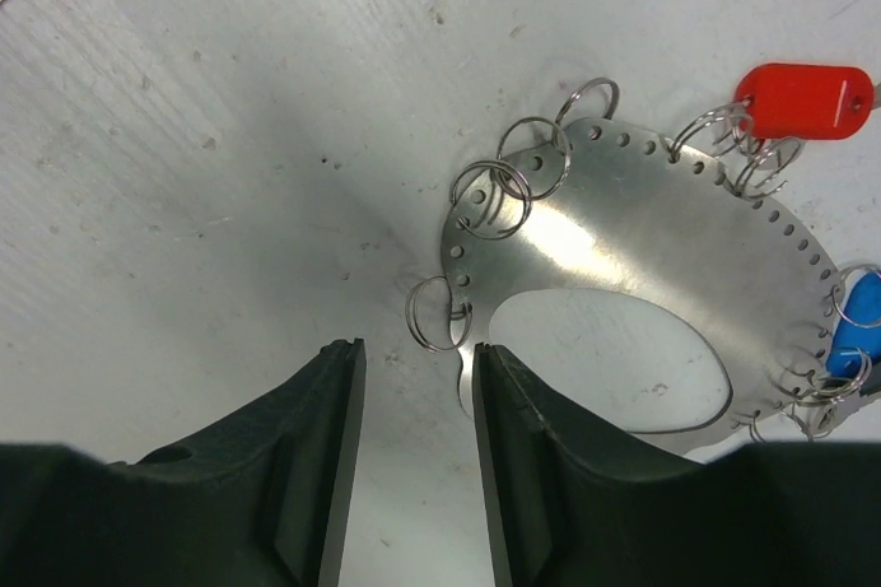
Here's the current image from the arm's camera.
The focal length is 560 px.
the red tag at pixel [807, 102] z distance from camera ... 17 centimeters
the red tag at pixel [807, 102] span across ... 2 centimeters
